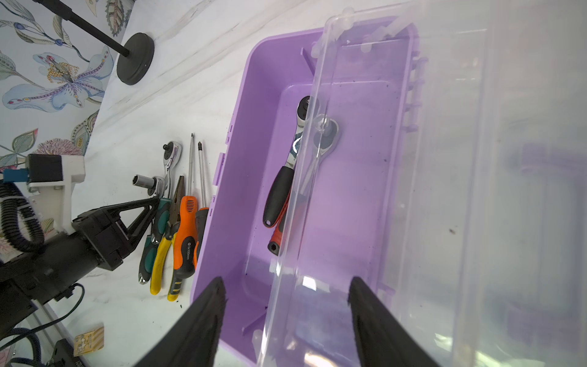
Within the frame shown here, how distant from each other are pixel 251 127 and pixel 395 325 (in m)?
0.206

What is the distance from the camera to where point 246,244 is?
0.252 m

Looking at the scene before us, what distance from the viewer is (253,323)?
0.638 ft

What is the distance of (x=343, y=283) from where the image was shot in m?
0.202

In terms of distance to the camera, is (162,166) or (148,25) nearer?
(162,166)

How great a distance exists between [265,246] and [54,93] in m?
0.630

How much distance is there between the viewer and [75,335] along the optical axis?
38.0cm

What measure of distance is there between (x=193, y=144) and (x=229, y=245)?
185 mm

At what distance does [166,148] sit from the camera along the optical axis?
0.338 meters

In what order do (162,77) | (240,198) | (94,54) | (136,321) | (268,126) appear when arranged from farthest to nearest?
1. (94,54)
2. (162,77)
3. (136,321)
4. (268,126)
5. (240,198)

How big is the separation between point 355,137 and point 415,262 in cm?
12.4

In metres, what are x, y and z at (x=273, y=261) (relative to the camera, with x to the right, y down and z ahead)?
(-0.014, 0.096, 0.238)

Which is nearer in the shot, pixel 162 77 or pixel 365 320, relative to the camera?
pixel 365 320

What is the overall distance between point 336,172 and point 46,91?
0.680 metres

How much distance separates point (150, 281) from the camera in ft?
0.985

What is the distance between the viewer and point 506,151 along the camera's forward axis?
16.7 centimetres

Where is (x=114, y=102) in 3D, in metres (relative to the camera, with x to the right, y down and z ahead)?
(-0.401, -0.155, 0.481)

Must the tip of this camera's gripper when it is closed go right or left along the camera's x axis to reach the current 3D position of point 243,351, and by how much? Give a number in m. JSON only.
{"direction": "left", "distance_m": 0.032}

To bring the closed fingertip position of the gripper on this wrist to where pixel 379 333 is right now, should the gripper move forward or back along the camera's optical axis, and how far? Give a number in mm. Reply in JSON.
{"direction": "back", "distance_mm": 28}

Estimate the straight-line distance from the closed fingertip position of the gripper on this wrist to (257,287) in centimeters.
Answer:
16.3

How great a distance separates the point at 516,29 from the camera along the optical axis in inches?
7.08

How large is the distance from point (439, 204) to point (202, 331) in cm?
19.9

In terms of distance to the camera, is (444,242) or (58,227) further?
(58,227)

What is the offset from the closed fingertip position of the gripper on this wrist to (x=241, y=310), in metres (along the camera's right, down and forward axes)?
(-0.044, 0.081, 0.116)

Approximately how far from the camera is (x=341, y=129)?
231 mm

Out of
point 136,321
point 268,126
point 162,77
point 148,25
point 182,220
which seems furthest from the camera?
point 148,25

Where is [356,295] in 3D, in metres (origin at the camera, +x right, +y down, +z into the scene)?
(0.030, 0.048, 0.087)
